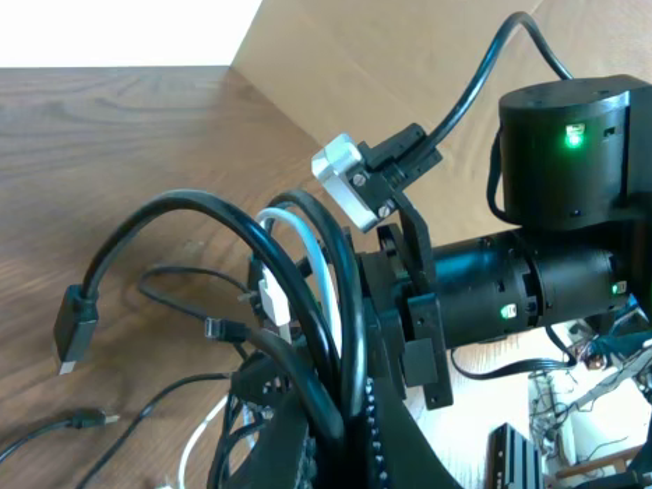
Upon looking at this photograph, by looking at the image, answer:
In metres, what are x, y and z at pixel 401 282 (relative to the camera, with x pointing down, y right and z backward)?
(0.018, 0.036, -0.218)

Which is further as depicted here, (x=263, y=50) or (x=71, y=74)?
(x=263, y=50)

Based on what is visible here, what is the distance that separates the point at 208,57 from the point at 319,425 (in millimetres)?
895

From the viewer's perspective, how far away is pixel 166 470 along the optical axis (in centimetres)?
33.0

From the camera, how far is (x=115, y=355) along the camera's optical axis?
367 millimetres

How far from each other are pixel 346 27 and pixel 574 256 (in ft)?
2.371

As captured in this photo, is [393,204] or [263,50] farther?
[263,50]

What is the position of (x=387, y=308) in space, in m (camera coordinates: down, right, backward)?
(0.029, 0.028, -0.204)

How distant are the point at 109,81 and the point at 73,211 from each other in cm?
28.0

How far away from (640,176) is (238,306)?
1.246 feet

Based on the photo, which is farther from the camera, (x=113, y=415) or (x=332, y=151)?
(x=113, y=415)

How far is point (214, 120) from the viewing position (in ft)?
2.402

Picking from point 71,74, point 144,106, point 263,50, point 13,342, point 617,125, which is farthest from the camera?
point 263,50

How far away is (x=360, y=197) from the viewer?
0.209 m

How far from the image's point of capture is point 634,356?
7.413ft

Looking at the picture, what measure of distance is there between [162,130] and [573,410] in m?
2.600

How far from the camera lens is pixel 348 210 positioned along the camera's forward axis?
0.694 feet

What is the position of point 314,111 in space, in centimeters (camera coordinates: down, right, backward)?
(-26.4, -2.1, -90.1)

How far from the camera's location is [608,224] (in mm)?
223

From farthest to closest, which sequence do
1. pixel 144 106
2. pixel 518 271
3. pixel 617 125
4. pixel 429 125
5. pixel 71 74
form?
pixel 429 125 → pixel 144 106 → pixel 71 74 → pixel 518 271 → pixel 617 125

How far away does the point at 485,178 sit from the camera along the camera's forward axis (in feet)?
2.692

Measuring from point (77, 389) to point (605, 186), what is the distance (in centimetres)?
36.1

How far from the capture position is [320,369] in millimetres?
88
